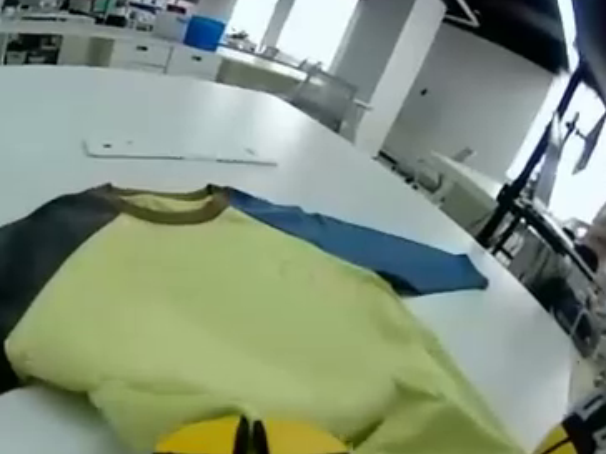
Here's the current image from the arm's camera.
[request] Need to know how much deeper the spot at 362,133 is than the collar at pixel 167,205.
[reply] 420.6cm.
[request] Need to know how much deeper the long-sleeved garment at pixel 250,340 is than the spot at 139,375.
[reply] 7.7cm.
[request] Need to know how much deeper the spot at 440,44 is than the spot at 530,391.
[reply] 434.3cm.
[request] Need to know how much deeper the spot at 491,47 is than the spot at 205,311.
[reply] 396.4cm.
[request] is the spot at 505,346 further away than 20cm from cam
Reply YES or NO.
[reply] YES.
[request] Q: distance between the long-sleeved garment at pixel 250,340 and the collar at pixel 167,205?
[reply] 16.8cm.
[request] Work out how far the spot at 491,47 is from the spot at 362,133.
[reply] 259.4cm.
